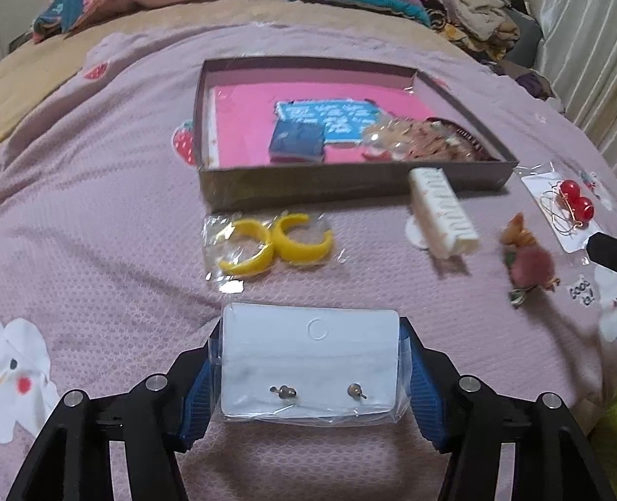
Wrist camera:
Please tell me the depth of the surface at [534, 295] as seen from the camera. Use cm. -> 19.8 cm.
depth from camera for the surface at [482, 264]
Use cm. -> 20.7 cm.
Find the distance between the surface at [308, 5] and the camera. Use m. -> 0.812 m.
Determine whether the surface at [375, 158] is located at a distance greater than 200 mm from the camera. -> Yes.
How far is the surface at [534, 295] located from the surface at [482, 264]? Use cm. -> 5.9 cm.
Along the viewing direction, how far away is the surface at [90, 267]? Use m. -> 0.160 m.
